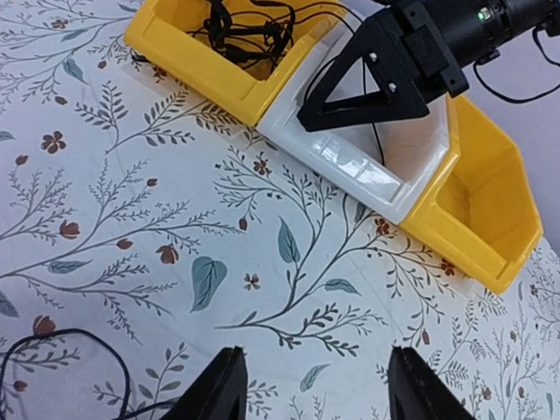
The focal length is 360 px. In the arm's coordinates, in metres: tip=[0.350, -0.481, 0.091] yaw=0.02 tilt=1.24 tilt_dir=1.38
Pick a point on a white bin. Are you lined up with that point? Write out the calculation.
White bin: pixel (351, 162)
Spot straight below the gripper: (226, 392)
Error right in the image ~ 0.051 m
Error up in the image ~ 0.146 m
Image right, in the arm's axes = (cos(yaw), sin(yaw)) = (cos(0.02), sin(0.02)) = (1.000, 0.020)
Image up, in the arm's axes = (-sin(yaw), cos(yaw)) = (-0.020, 1.000)
Move = error right * image right + error up * image up = 0.051 * (1.000, 0.020) + 0.146 * (-0.020, 1.000) = (0.048, 0.147) m
Target = tip + move = (0.350, -0.481) + (0.048, 0.147) = (0.398, -0.334) m
Distance to move = sqrt(0.048**2 + 0.147**2) = 0.155 m
Lined up (within 0.02 m)? 0.155 >= 0.02, so no
